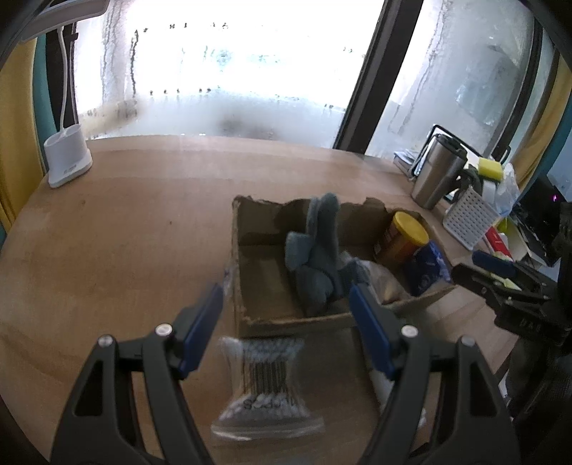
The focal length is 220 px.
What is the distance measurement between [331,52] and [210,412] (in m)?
0.65

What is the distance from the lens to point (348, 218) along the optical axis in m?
0.26

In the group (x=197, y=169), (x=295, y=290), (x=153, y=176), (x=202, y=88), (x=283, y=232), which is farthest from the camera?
(x=202, y=88)

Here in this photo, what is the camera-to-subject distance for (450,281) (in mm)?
207

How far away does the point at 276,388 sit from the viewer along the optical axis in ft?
0.44

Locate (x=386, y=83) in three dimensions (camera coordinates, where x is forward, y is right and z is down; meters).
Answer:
(0.408, 0.254, -0.367)

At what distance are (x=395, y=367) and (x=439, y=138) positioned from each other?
471 millimetres

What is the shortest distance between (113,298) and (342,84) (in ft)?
2.02

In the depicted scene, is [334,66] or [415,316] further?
[334,66]

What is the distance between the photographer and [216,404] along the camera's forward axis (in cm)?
13.5

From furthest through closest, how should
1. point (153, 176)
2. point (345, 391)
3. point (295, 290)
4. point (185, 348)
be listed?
point (153, 176)
point (295, 290)
point (345, 391)
point (185, 348)

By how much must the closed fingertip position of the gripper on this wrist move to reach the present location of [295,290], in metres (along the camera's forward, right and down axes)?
(0.096, 0.012, 0.028)

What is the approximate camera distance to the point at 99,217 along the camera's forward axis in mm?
222

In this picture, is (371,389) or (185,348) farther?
(371,389)

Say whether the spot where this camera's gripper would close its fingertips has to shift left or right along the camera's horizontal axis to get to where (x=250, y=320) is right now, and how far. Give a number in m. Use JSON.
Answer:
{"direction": "left", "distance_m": 0.021}

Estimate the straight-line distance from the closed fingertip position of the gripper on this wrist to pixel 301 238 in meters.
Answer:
0.07

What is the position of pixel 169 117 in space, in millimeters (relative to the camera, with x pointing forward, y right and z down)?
(425, -276, -273)

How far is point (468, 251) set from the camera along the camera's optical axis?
368mm

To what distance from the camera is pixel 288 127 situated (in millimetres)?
526

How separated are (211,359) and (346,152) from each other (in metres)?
0.54

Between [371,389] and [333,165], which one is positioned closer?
[371,389]

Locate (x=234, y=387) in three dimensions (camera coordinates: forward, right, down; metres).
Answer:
(0.133, -0.038, 0.119)

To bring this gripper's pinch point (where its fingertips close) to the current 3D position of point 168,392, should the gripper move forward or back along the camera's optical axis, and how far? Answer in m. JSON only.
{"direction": "back", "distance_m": 0.086}

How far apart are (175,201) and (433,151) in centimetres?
48.8

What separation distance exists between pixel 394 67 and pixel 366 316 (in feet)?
1.87

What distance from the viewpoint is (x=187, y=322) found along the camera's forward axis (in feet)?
0.26

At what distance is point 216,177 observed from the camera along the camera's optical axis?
0.33 metres
